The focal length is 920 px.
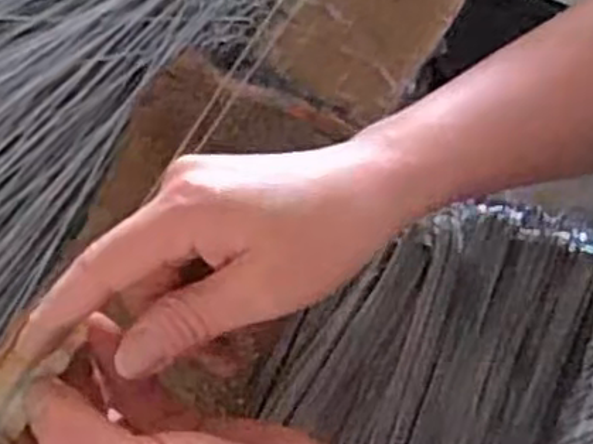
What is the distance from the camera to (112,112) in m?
0.458

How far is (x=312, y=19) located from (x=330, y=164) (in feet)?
0.578

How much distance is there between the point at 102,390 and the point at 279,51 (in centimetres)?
21.4

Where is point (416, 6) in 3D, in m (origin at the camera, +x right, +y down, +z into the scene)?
(0.065, -0.118, 0.509)

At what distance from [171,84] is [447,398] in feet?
0.663

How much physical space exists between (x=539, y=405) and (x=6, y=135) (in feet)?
0.928

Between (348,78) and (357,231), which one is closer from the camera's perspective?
(357,231)

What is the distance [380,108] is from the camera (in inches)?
19.14

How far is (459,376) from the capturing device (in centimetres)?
44.0

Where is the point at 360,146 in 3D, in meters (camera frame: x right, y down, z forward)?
(0.023, -0.028, 0.347)

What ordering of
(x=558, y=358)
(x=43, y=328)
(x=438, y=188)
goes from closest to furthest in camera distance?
1. (x=43, y=328)
2. (x=438, y=188)
3. (x=558, y=358)

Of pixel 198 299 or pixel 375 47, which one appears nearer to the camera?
pixel 198 299

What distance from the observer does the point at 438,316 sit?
0.449 meters

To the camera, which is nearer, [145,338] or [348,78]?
[145,338]

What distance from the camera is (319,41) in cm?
49.0

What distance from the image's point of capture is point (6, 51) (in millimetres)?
440

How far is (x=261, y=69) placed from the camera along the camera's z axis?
0.477 metres

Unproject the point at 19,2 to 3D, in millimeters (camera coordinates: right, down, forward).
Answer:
(-139, -110, 446)

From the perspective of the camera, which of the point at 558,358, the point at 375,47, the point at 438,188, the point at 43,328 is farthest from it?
the point at 375,47

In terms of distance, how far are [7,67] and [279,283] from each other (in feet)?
0.670

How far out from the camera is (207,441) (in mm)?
309

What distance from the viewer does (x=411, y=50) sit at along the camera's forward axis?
0.497 metres

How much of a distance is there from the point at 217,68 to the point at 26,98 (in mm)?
97
